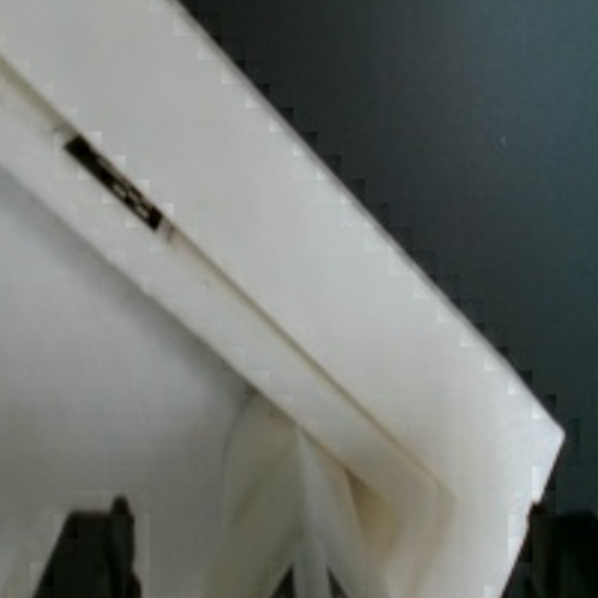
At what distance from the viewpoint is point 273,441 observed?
106mm

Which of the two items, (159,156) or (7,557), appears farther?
(7,557)

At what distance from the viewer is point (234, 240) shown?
0.304 ft

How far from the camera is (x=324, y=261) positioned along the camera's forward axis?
0.314 feet

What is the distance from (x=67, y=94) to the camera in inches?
3.34

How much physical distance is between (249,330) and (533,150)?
8.4 centimetres

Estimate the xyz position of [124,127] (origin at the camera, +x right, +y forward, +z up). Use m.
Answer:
(-0.032, 0.087, 0.018)

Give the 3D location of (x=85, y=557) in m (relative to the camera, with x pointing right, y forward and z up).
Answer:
(-0.033, 0.072, -0.022)

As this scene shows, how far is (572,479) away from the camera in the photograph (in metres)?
0.147

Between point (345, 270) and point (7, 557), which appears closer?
point (345, 270)

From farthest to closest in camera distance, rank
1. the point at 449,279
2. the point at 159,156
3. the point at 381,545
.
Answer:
the point at 449,279
the point at 381,545
the point at 159,156

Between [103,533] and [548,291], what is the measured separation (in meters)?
0.121

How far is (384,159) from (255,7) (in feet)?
0.128

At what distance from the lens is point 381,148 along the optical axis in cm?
12.3

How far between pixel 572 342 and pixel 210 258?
0.109 m

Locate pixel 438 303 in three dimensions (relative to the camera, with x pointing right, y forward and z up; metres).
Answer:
(0.030, 0.100, -0.001)

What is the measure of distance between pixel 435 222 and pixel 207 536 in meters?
0.079

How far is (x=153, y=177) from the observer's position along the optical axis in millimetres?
89

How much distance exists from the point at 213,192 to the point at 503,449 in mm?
73

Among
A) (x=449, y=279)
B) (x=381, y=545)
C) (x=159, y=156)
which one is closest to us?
(x=159, y=156)

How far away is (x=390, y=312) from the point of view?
3.91 inches

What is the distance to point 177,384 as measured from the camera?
0.407 feet
